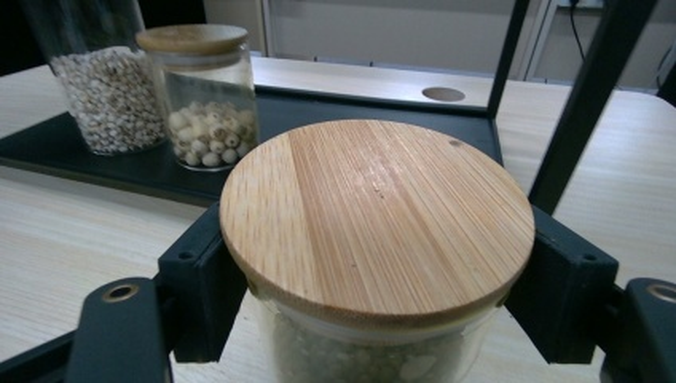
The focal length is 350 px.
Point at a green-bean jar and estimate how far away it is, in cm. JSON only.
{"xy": [375, 230], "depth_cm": 7.0}
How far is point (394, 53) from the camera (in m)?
1.923
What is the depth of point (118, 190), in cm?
26.9
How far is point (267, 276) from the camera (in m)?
0.060
